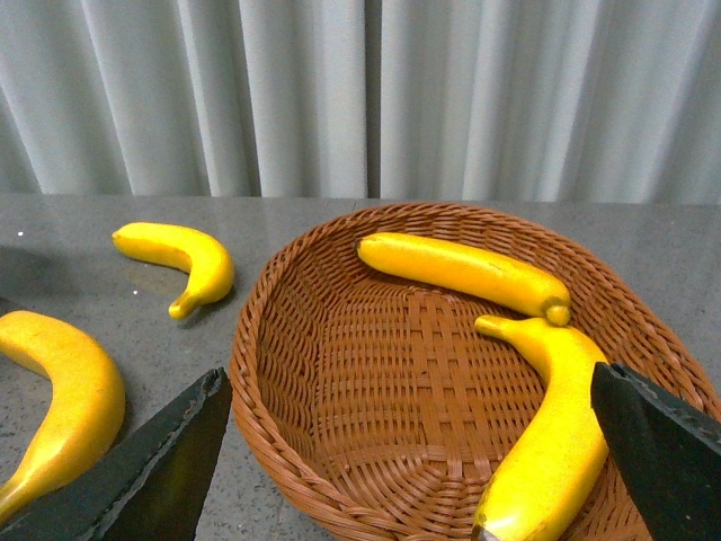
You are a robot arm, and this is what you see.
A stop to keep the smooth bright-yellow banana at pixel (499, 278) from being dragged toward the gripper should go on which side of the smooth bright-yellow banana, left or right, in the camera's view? Left.
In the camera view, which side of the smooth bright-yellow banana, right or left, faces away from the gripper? Right.
